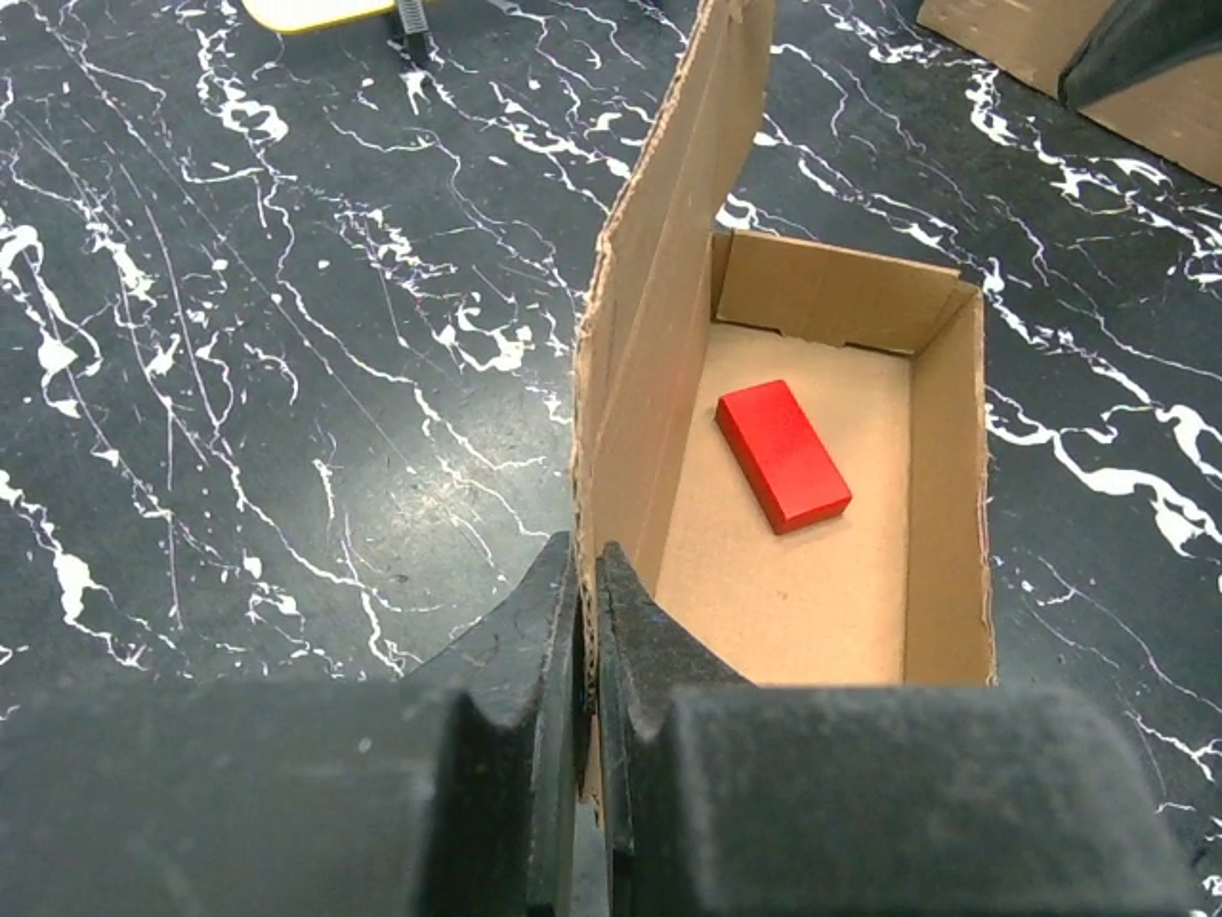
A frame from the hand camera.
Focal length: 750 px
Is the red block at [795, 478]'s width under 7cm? yes
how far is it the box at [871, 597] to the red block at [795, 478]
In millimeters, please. 51mm
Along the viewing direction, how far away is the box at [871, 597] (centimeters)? 27.2cm
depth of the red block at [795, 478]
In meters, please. 0.278m
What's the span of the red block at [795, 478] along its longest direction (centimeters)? 5.8cm
